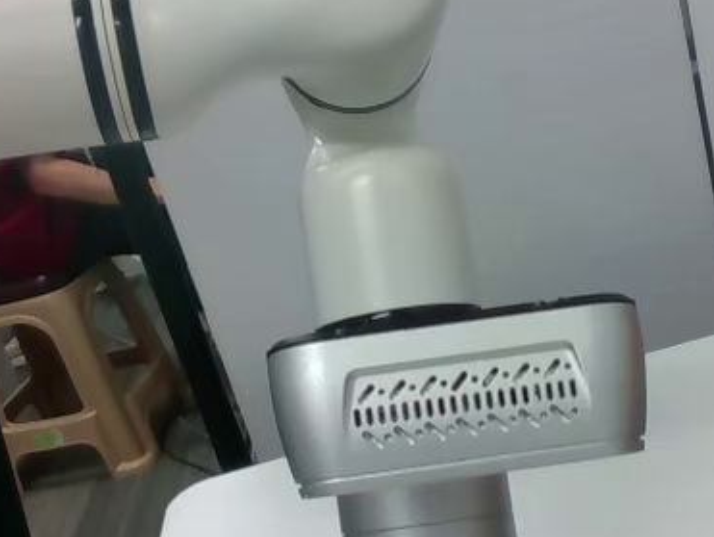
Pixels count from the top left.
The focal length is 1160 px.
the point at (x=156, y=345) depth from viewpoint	271.7 cm
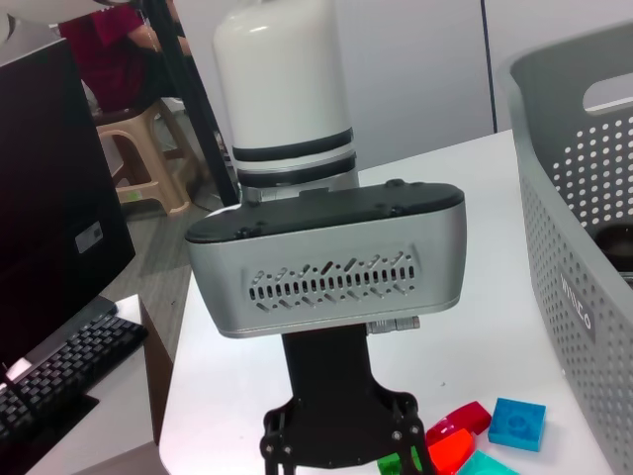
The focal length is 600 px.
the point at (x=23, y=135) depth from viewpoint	74.5 cm
